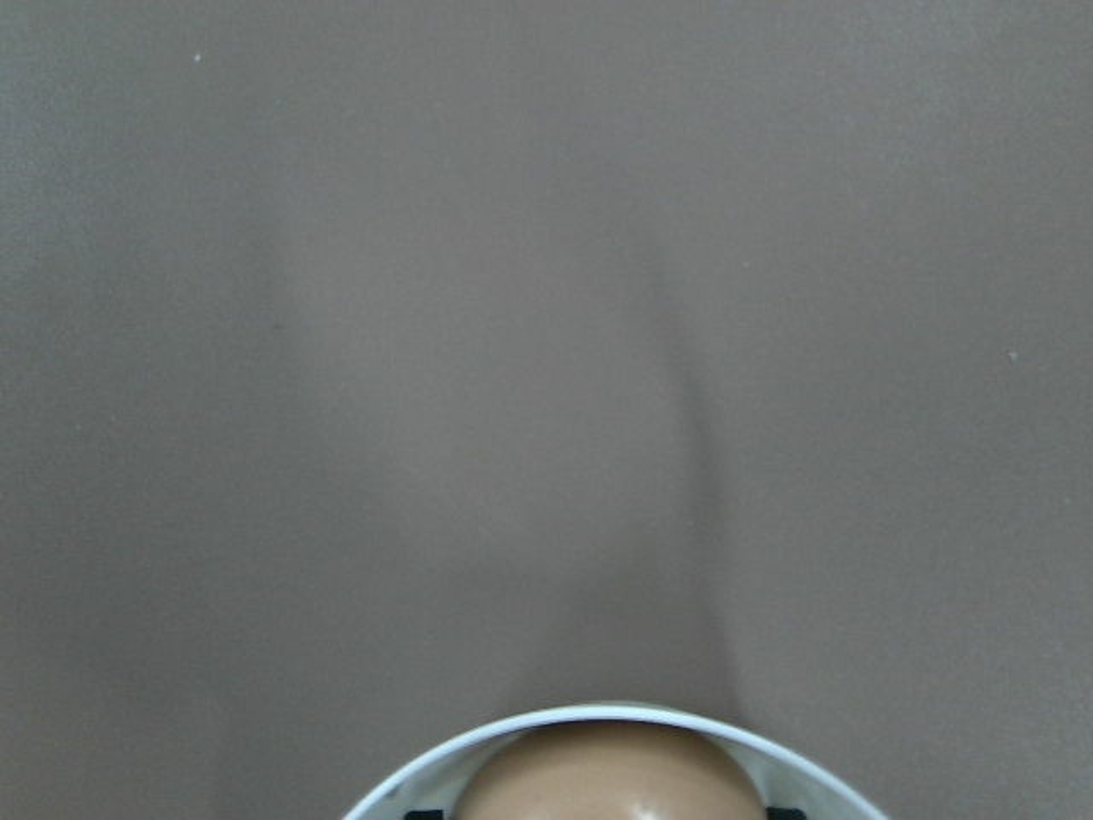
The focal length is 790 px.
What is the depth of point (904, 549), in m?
0.168
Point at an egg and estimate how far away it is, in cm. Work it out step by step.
Location: (598, 769)
Edges: (480, 770), (742, 770)
Apparent size = 742 - 480 = 262 px
Actual size: about 5.1 cm
Distance from the camera = focal length * actual size / apparent size = 790 * 5.1 / 262 = 15.4 cm
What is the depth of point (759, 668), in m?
0.169
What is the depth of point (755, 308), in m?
0.175
